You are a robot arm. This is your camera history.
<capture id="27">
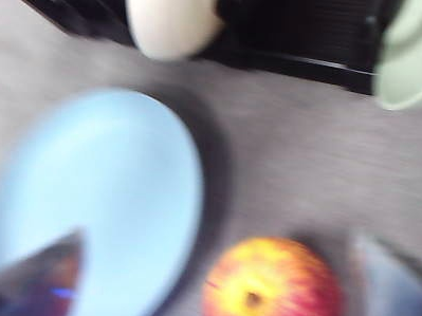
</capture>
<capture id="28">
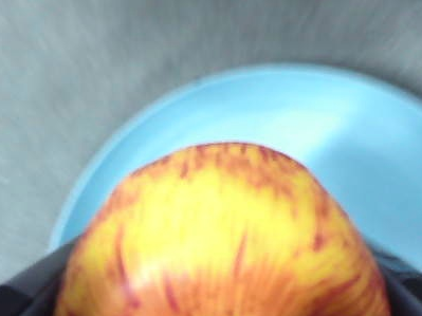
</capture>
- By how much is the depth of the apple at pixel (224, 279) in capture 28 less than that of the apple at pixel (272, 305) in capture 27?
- 0.161 m
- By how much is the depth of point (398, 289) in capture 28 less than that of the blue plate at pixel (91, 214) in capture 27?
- 0.283 m
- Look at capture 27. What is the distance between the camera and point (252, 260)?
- 0.251 m
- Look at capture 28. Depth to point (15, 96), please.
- 0.262 m
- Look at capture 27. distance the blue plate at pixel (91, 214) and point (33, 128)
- 0.128 m
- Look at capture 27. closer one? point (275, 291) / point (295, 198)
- Point (275, 291)
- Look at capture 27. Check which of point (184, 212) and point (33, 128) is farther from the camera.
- Point (33, 128)
